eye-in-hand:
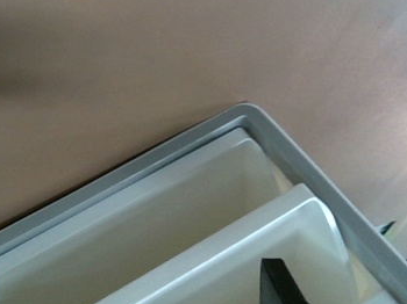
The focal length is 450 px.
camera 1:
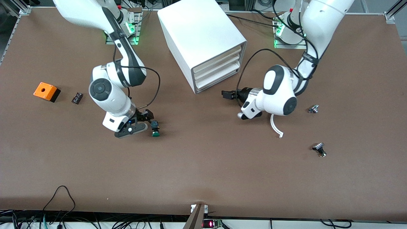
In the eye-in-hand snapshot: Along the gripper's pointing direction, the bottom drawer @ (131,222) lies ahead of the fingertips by 5 inches.
